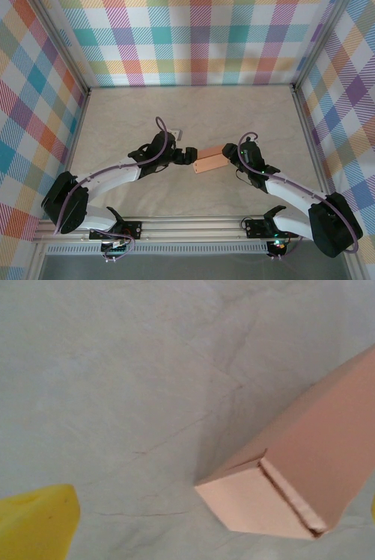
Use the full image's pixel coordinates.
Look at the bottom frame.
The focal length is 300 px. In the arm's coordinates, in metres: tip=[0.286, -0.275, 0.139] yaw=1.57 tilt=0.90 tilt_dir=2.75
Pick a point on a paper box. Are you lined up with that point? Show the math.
Paper box: at (330, 440)
Spot straight below the gripper: (146, 499)
Error right in the picture ~ 0.057 m
Error up in the picture ~ 0.023 m
Picture right, in the arm's axes = (cos(yaw), sin(yaw)) = (cos(1.57), sin(1.57)) = (0.001, 1.000)
Picture up, in the arm's axes = (-sin(yaw), cos(yaw)) = (-1.000, 0.001)
Move = error right * picture right + error up * picture up = 0.057 * (0.001, 1.000) + 0.023 * (-1.000, 0.001) = (-0.023, 0.057) m
Target = tip + move = (0.286, -0.275) + (-0.023, 0.057) = (0.263, -0.218) m
Length of the move = sqrt((-0.023)**2 + 0.057**2) = 0.061 m
Lined up (within 0.02 m)? 0.061 >= 0.02, so no
